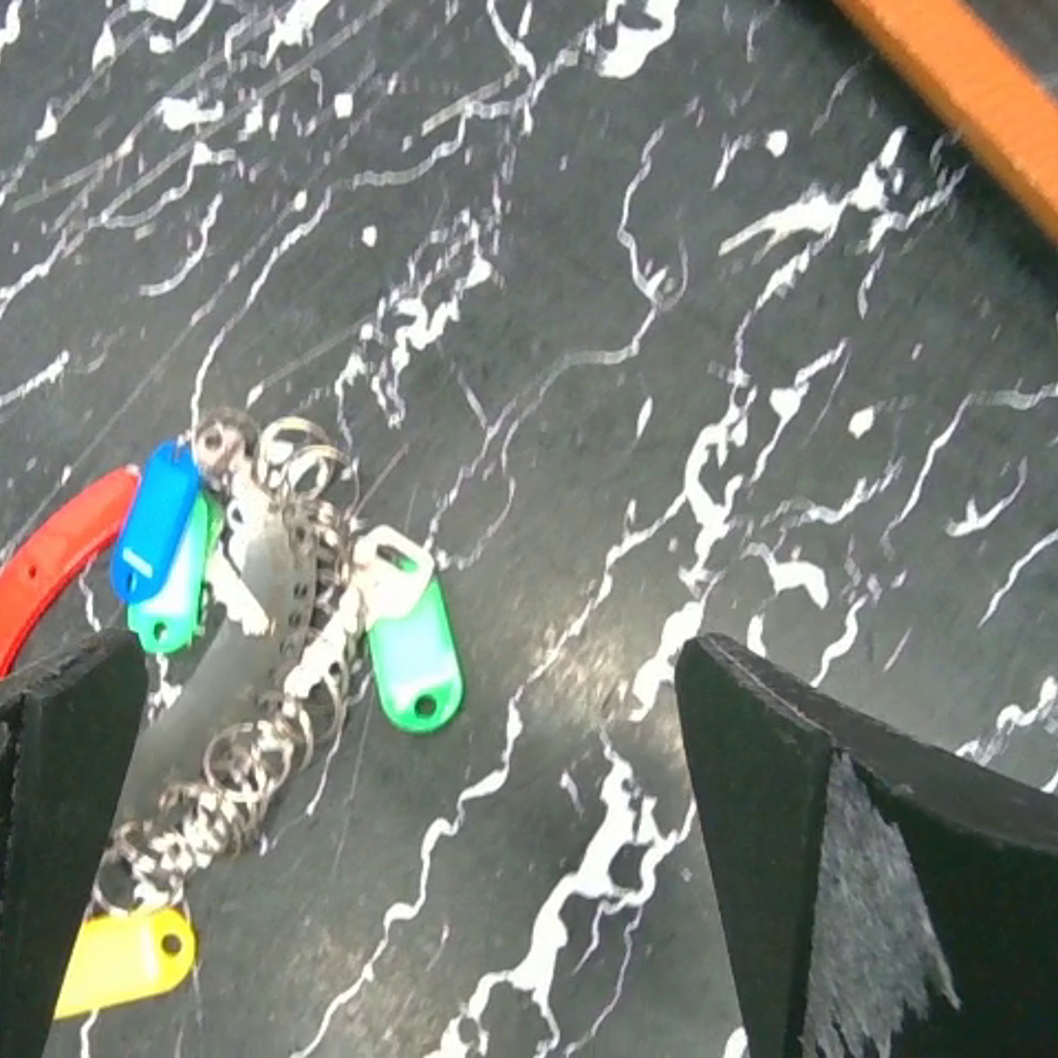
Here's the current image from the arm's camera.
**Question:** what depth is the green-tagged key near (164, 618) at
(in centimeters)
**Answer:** 27.3 cm.

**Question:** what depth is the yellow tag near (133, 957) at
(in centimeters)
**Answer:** 25.3 cm.

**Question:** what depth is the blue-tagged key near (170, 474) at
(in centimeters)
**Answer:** 27.0 cm.

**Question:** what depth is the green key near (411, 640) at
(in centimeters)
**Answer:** 25.6 cm.

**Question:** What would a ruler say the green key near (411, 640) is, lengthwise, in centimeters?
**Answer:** 3.1 cm.

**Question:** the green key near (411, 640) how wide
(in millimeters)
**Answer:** 22 mm.

